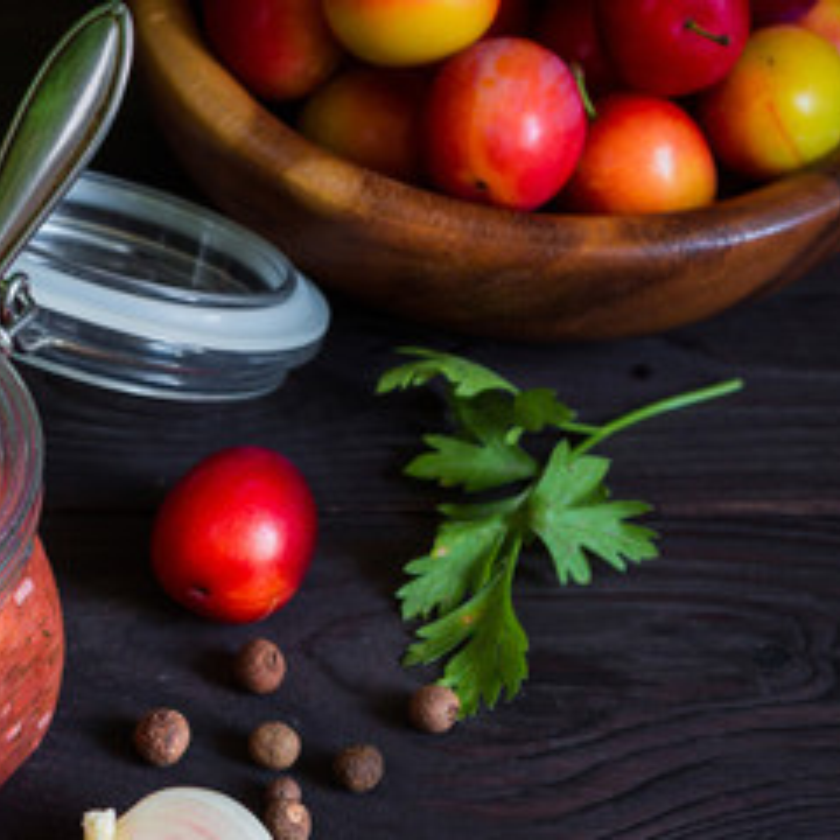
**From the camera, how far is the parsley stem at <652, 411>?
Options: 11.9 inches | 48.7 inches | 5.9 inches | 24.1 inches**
24.1 inches

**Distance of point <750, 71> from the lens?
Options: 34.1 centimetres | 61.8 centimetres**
61.8 centimetres

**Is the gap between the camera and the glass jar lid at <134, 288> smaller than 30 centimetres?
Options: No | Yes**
No

